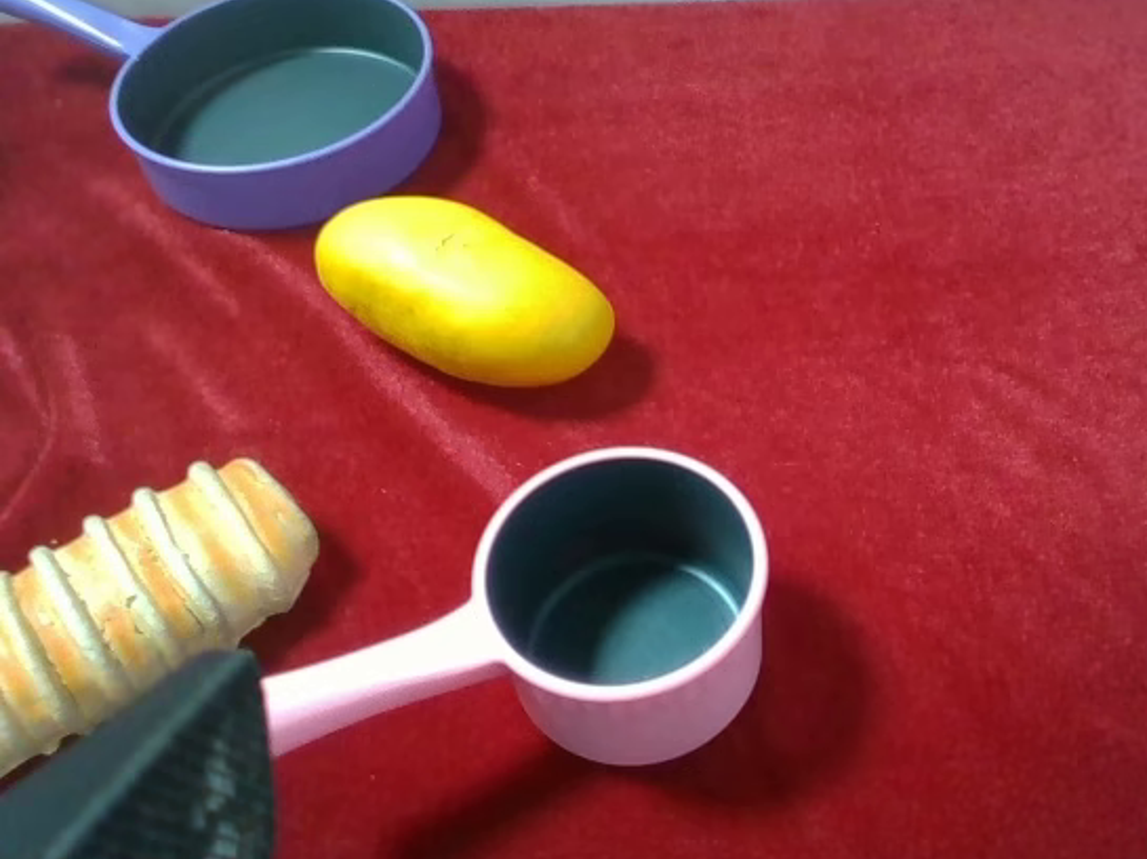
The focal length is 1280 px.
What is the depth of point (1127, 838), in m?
0.374
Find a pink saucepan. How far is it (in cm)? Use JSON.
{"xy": [621, 603], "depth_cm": 43.1}
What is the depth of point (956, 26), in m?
0.637
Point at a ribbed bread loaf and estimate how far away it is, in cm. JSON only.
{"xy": [137, 603], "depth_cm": 40.4}
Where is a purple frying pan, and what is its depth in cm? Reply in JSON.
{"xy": [274, 102], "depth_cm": 62.0}
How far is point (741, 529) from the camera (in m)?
0.391
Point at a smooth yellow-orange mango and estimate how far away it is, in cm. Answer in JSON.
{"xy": [466, 293], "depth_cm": 46.2}
